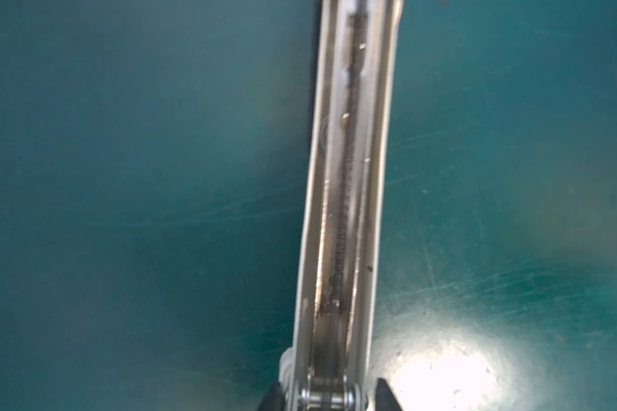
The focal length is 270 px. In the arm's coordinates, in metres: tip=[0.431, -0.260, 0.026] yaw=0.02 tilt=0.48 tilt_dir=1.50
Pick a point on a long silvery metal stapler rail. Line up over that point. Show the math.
Long silvery metal stapler rail: at (312, 408)
Where the gripper would land: (325, 385)
Offset right in the image ≈ -0.005 m
Offset up in the image ≈ -0.001 m
Image right, in the arm's axes = (cos(yaw), sin(yaw)) = (cos(0.02), sin(0.02)) = (1.000, 0.020)
Image up, in the arm's axes = (-sin(yaw), cos(yaw)) = (-0.020, 1.000)
Move = offset right × image right + offset up × image up = -0.005 × (1.000, 0.020) + (-0.001) × (-0.020, 1.000) = (-0.005, -0.001) m
Goal = tip + move = (0.431, -0.260) + (-0.005, -0.001) = (0.426, -0.261) m
Distance to move = √((-0.005)² + (-0.001)²) = 0.005 m
Lined up already (within 0.02 m)? 0.005 < 0.02, so yes
